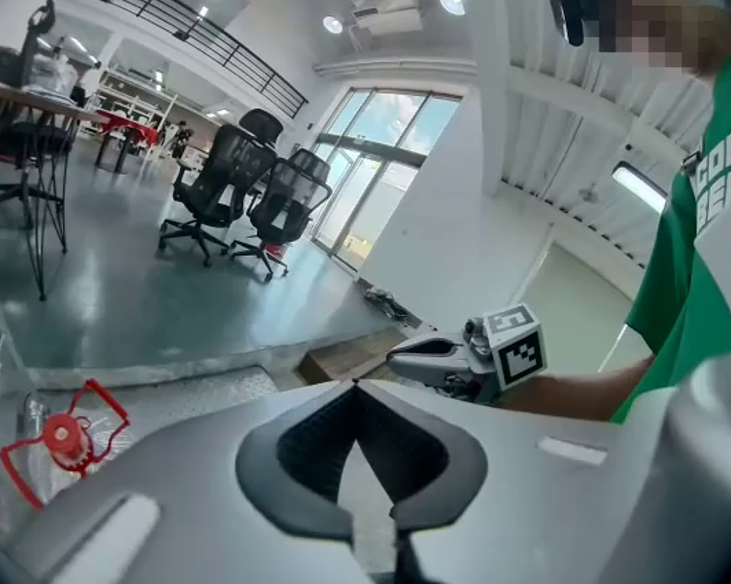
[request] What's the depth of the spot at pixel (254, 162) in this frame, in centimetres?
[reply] It's about 121.2 cm away.
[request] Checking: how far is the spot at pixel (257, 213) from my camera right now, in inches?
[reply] Depth: 60.5 in.
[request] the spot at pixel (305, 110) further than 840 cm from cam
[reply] No
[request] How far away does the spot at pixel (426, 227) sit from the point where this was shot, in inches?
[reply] Somewhere near 125.9 in.
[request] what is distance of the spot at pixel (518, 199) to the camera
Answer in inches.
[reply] It's roughly 100.1 in from the lens.
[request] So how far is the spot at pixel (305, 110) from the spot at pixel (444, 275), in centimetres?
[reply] approx 632.1 cm
